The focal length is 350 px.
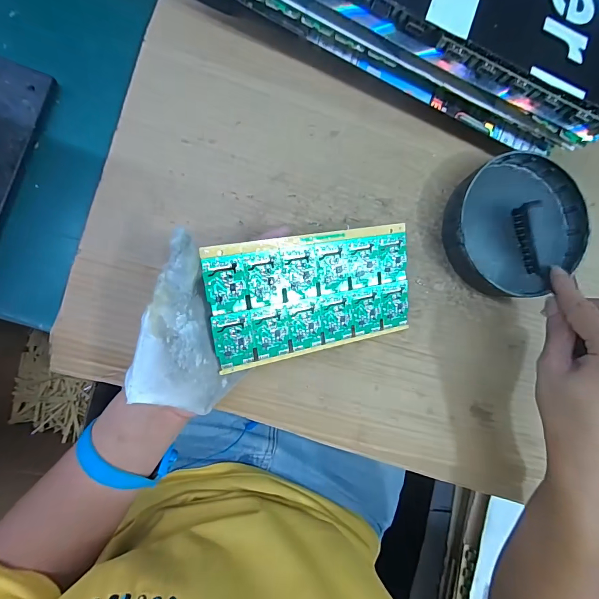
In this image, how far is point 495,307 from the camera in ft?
1.151

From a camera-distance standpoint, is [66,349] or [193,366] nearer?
[193,366]

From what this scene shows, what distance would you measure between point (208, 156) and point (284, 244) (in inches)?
4.65

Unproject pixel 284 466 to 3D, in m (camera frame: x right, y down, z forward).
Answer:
(-0.021, 0.229, 0.470)

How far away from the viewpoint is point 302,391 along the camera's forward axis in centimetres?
31.0

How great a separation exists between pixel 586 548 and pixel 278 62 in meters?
0.480

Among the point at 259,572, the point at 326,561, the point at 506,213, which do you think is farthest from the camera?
the point at 506,213

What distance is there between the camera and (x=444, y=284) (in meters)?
0.345

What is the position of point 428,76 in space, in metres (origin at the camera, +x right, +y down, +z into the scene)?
(0.110, -0.190, 0.299)

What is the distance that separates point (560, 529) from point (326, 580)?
19.3 centimetres

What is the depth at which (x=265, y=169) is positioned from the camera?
31.9cm

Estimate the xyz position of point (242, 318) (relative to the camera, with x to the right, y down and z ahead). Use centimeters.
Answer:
(-4.4, 1.4, 26.3)

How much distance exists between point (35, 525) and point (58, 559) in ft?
0.113

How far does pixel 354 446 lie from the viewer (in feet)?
1.038

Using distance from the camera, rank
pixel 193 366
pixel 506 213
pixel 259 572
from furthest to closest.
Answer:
1. pixel 506 213
2. pixel 259 572
3. pixel 193 366

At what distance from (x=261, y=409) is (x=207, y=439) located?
19.1 centimetres

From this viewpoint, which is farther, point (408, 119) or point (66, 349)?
point (408, 119)

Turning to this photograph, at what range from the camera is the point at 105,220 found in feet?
0.947

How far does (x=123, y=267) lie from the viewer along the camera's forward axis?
0.295m

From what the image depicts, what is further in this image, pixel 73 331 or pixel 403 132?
pixel 403 132

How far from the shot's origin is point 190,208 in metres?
0.305

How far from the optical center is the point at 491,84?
0.967ft

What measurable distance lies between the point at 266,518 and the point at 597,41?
0.511 meters
